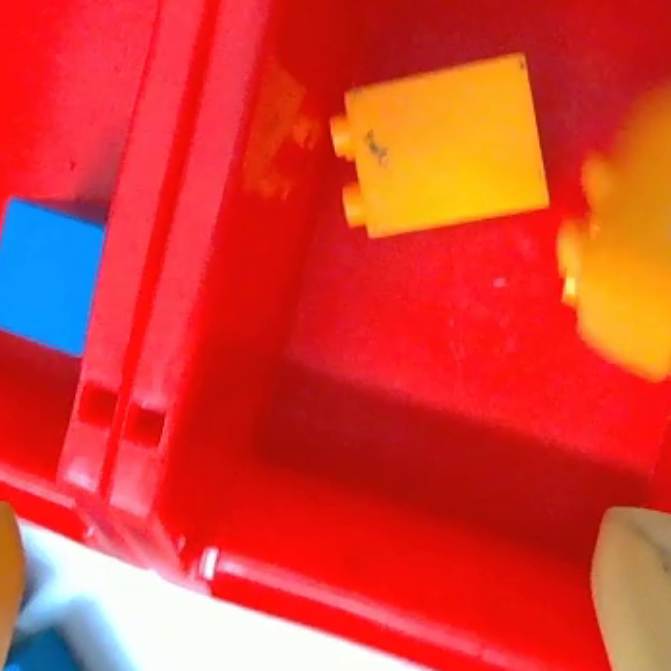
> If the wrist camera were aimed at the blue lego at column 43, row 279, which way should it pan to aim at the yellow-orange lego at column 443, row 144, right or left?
right
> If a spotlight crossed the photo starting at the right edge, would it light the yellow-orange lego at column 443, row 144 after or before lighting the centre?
before
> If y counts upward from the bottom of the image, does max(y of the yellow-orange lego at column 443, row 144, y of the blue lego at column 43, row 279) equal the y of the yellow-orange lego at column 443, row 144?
yes
